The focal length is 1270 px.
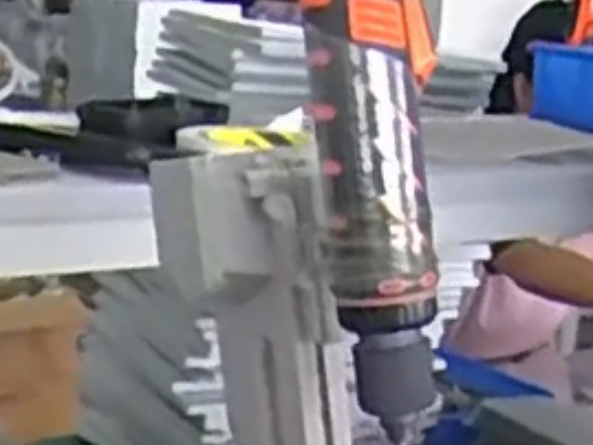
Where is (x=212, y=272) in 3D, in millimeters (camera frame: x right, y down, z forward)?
(-31, 18, 472)

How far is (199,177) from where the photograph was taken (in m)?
0.471

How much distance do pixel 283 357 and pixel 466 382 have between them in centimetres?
107.8

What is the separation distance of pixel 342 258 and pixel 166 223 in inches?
4.04

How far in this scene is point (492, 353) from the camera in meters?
2.119

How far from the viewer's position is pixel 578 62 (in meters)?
1.093

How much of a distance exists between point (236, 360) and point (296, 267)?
0.065 m

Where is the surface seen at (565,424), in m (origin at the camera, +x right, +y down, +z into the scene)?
(0.276, 0.207, 1.287)

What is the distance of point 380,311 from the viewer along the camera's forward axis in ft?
1.368

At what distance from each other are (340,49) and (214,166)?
0.262 ft

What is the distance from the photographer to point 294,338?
46.7 centimetres

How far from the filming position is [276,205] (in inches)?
17.73

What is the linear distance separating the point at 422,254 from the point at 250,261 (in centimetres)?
7.5

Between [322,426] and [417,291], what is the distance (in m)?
0.078

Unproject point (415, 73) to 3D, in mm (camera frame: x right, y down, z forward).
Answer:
(40, -50, 424)

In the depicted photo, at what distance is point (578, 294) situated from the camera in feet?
5.745

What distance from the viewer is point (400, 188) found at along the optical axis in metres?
0.419

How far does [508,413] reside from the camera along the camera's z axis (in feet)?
4.392
